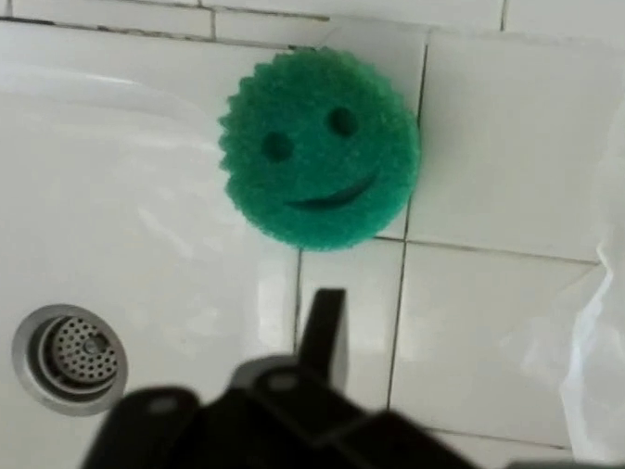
The picture puts the green scrubber at (321, 127) at a depth of 31.9 cm.
Edge to edge, the green scrubber at (321, 127) spans 9.4 cm.
